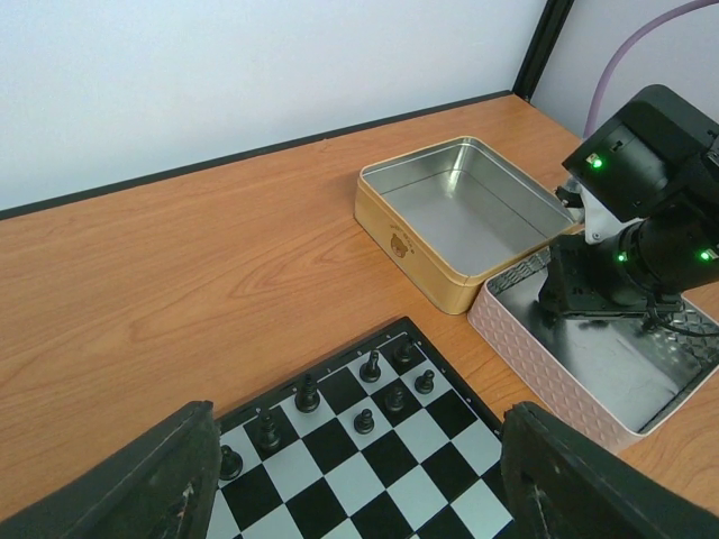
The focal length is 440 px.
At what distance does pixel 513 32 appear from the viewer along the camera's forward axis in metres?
0.72

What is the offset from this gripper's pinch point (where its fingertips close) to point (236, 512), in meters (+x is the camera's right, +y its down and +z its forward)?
(-0.080, 0.125, 0.192)

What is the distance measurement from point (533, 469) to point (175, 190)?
50.8cm

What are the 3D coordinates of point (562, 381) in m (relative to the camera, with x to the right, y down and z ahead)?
(0.167, 0.089, 0.353)

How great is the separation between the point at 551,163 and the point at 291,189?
0.38 m

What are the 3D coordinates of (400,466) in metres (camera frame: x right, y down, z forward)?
(0.032, 0.142, 0.317)

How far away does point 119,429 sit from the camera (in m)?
0.33

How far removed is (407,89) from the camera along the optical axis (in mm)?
684

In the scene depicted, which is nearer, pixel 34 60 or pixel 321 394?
pixel 321 394

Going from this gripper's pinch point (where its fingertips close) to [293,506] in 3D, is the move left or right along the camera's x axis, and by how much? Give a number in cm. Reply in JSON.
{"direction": "left", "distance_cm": 4.3}

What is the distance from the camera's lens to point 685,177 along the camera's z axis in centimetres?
25.3

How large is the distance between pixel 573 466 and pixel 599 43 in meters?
0.81

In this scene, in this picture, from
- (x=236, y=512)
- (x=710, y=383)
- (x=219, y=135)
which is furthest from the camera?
(x=219, y=135)

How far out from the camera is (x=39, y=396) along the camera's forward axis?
33.8 cm

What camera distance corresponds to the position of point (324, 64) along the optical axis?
1.877ft

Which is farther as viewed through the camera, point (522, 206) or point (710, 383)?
point (522, 206)

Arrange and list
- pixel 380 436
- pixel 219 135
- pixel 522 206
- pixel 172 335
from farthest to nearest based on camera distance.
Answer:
1. pixel 219 135
2. pixel 522 206
3. pixel 172 335
4. pixel 380 436

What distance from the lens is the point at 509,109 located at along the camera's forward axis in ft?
2.39

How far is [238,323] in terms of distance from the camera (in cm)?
40.2

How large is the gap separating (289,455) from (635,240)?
11.40 inches

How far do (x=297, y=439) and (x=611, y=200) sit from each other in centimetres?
27.3

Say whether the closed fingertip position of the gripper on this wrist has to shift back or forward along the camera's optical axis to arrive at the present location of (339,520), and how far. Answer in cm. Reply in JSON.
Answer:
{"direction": "forward", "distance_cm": 19.5}

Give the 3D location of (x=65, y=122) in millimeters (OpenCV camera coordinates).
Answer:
(-303, -154, 454)

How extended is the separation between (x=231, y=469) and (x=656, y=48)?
76.1 centimetres

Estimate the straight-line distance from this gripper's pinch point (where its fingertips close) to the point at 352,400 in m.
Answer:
0.26

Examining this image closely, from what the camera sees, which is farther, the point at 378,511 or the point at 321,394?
the point at 321,394

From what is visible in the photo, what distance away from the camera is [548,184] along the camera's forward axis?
598 millimetres
